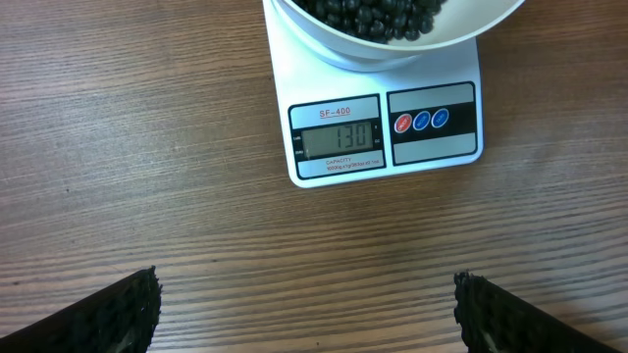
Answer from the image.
What lateral and vertical jog brings the TCP onto the line toward the white scale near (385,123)?
Answer: Right by 2.1 inches, up by 0.2 inches
Which direction and how far sideways to align the fingertips with the display?
Answer: Right by 0.8 inches
What distance along the pointing axis separates the jaws from the white scale?
Answer: 6.3 inches
